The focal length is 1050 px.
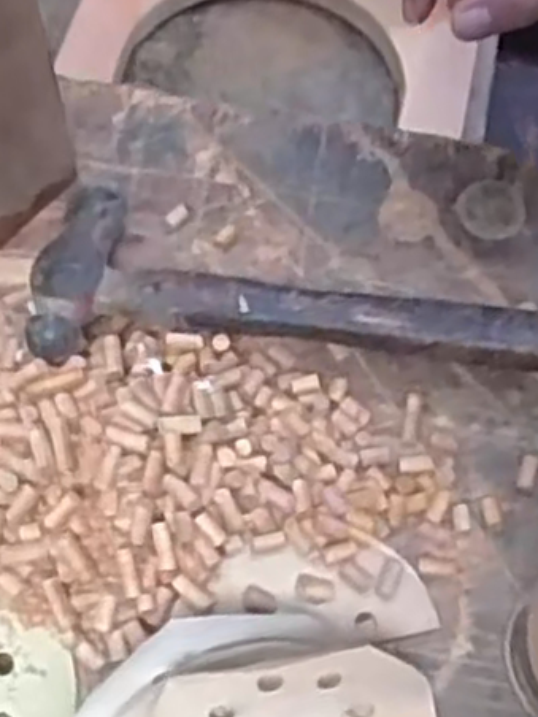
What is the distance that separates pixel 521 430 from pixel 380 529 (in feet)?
0.278

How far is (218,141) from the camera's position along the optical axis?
1.822ft

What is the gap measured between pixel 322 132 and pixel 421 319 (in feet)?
0.445

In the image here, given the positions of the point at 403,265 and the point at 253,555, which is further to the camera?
the point at 403,265

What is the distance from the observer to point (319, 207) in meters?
0.546

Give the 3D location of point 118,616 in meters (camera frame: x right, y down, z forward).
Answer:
(-0.066, 0.112, 0.459)

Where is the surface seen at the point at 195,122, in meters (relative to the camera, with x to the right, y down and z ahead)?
(-0.039, -0.127, 0.562)

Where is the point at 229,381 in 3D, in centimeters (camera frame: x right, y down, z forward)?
(-1.8, 1.1, 48.7)

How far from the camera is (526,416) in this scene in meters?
0.508

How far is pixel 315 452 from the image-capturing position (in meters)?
0.487

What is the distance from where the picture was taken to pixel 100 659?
45.6 centimetres

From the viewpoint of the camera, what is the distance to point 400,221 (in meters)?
0.549

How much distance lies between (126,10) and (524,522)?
0.684 meters

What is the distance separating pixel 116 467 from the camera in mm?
462

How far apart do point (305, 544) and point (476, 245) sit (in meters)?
0.181

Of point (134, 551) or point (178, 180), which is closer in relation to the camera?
point (134, 551)

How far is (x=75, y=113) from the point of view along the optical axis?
1.826 feet

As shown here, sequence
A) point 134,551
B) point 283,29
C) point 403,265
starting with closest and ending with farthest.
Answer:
1. point 134,551
2. point 403,265
3. point 283,29

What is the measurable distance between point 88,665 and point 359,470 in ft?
0.488

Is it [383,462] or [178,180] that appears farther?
[178,180]

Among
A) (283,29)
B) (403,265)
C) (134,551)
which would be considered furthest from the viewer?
(283,29)

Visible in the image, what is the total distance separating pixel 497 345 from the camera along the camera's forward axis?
472mm

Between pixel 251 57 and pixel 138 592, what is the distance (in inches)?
26.22
